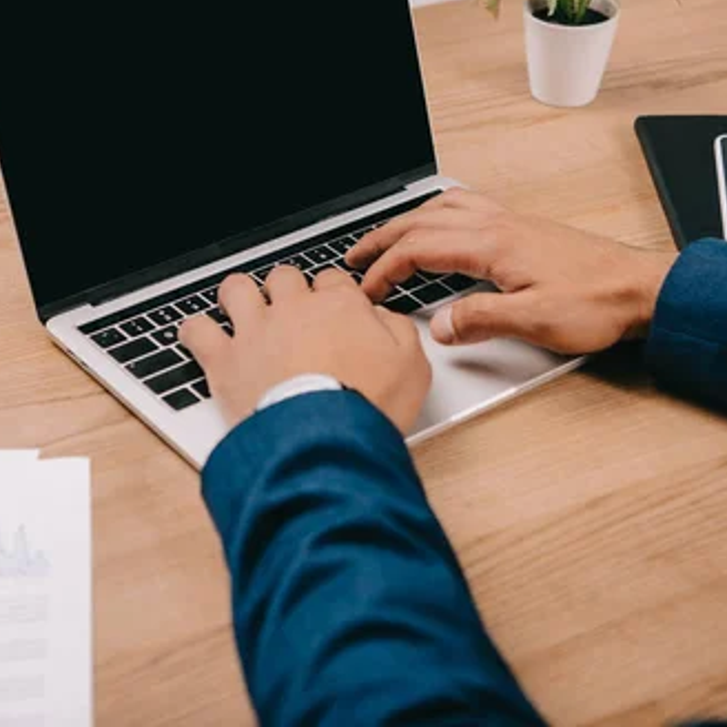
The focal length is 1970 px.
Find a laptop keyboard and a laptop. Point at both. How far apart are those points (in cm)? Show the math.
Laptop keyboard: at (165, 313), depth ≈ 109.5 cm
Laptop: at (216, 131), depth ≈ 114.4 cm
Difference in the image plane ≈ 10.8 cm
Depth difference = 114.4 − 109.5 = 4.9 cm
Straight-line distance = √(difference in the image plane² + depth difference²) = √(10.8² + 4.9²) = 11.9 cm
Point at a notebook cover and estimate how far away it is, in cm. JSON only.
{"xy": [701, 196], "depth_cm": 123.2}
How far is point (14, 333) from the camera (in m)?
1.108
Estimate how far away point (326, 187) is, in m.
1.193
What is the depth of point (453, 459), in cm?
101.4
